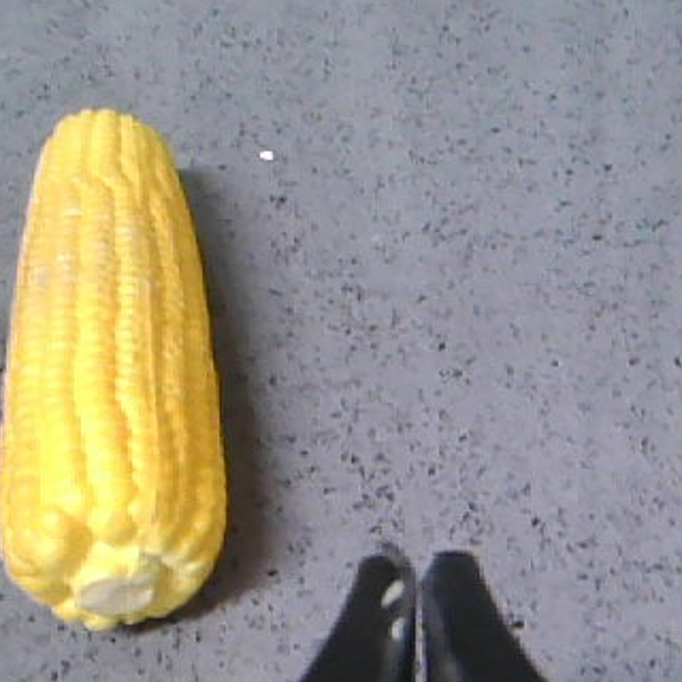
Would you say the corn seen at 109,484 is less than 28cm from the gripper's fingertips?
yes
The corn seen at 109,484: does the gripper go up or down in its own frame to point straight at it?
down
